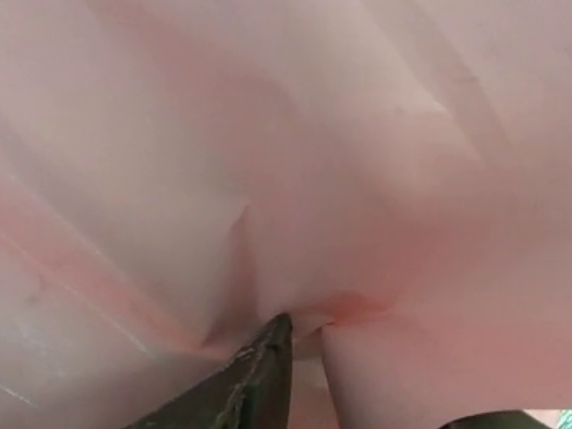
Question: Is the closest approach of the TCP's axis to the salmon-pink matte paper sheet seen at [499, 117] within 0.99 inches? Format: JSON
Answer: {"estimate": false}

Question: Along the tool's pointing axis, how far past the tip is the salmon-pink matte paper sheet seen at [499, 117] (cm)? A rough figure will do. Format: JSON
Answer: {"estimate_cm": 2}

